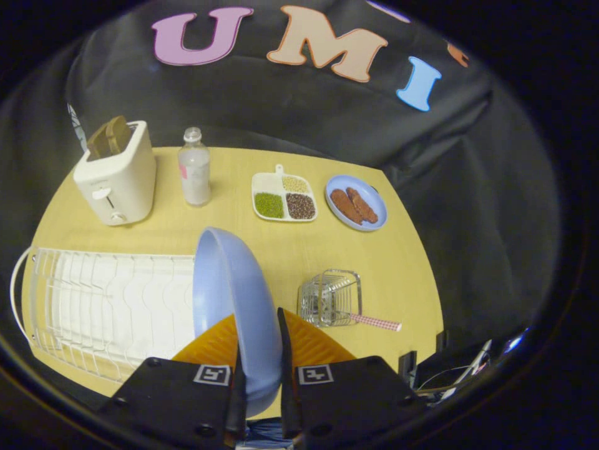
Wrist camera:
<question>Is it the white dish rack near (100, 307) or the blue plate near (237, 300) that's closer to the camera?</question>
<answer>The blue plate.</answer>
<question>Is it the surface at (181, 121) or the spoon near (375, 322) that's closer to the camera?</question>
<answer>The spoon near (375, 322).</answer>
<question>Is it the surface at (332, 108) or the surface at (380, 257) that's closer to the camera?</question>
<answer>The surface at (380, 257).</answer>
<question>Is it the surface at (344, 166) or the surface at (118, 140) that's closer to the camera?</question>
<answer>The surface at (118, 140).</answer>
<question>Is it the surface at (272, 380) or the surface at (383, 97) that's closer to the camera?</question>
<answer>The surface at (272, 380).</answer>
